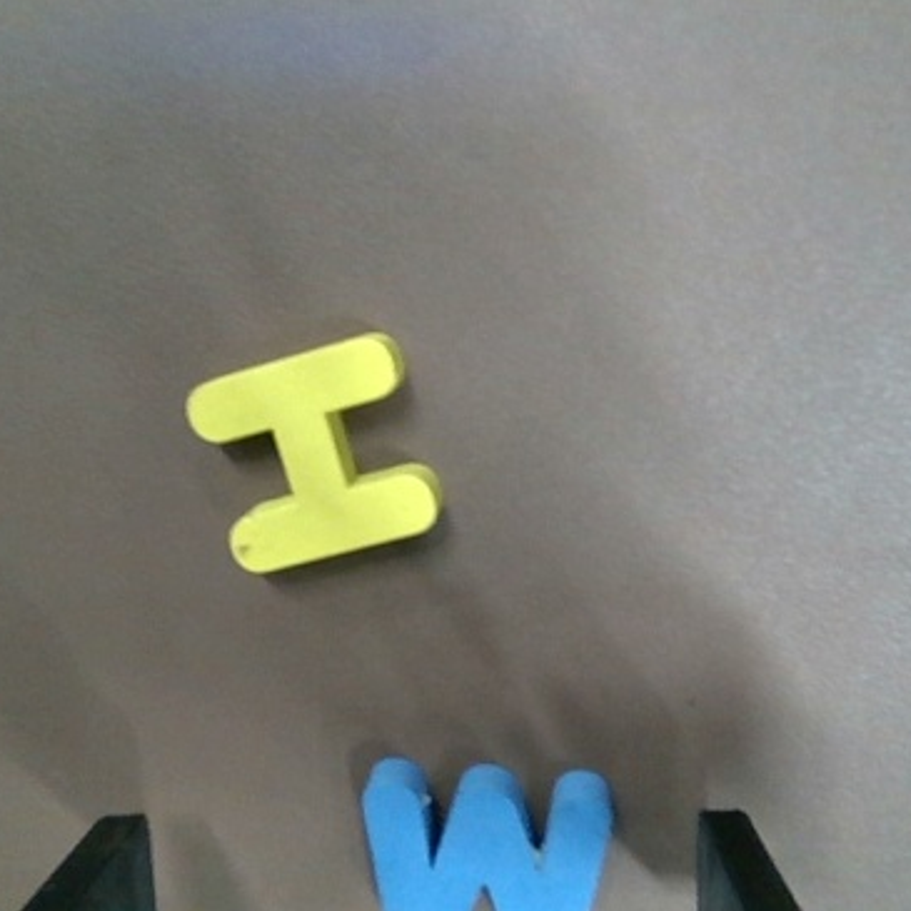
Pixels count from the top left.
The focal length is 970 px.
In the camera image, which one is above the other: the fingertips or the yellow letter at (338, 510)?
the yellow letter at (338, 510)

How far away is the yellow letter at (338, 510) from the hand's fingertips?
about 0.060 meters

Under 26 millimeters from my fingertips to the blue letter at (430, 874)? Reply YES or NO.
YES

